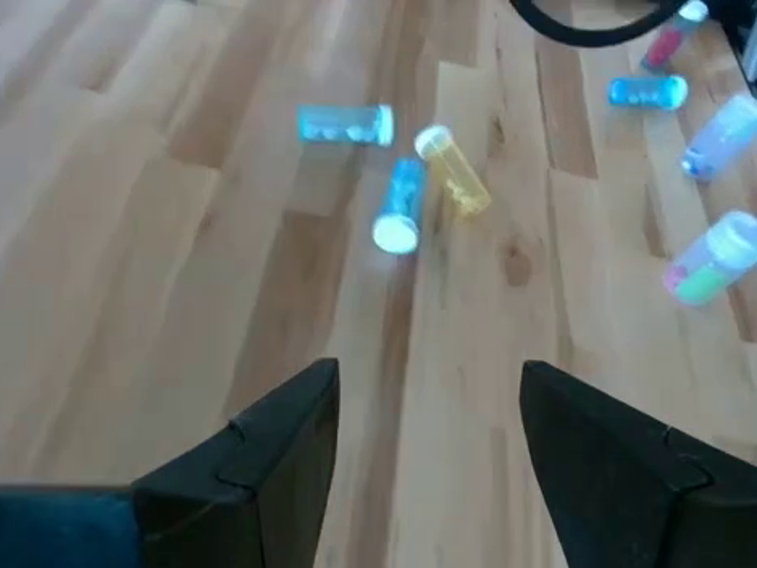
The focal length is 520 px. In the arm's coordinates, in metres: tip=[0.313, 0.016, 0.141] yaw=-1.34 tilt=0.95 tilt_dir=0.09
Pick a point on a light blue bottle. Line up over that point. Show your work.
Light blue bottle: pixel (635, 91)
Where the gripper would land: (350, 524)
Gap right in the picture ≈ 0.227 m
Gap up in the picture ≈ 0.350 m
Picture right, in the arm's axes = (cos(yaw), sin(yaw)) = (cos(-1.34), sin(-1.34)) = (0.229, -0.973)
Picture up, in the arm's axes = (-sin(yaw), cos(yaw)) = (0.973, 0.229)
Move = gap right × picture right + gap up × picture up = 0.227 × (0.229, -0.973) + 0.350 × (0.973, 0.229) = (0.393, -0.141) m
Target = tip + move = (0.313, 0.016) + (0.393, -0.141) = (0.706, -0.125) m
Length of the move = √(0.393² + (-0.141)²) = 0.418 m
Already lined up (within 0.02 m)? 0.418 ≥ 0.02, so no
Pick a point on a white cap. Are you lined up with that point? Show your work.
White cap: pixel (394, 233)
Where the gripper would land: (350, 524)
Gap right in the picture ≈ 0.017 m
Gap up in the picture ≈ 0.159 m
Picture right, in the arm's axes = (cos(yaw), sin(yaw)) = (cos(-1.34), sin(-1.34)) = (0.229, -0.973)
Picture up, in the arm's axes = (-sin(yaw), cos(yaw)) = (0.973, 0.229)
Move = gap right × picture right + gap up × picture up = 0.017 × (0.229, -0.973) + 0.159 × (0.973, 0.229) = (0.159, 0.020) m
Target = tip + move = (0.313, 0.016) + (0.159, 0.020) = (0.472, 0.036) m
Length of the move = √(0.159² + 0.020²) = 0.160 m
Lined up (within 0.02 m)? 0.160 ≥ 0.02, so no
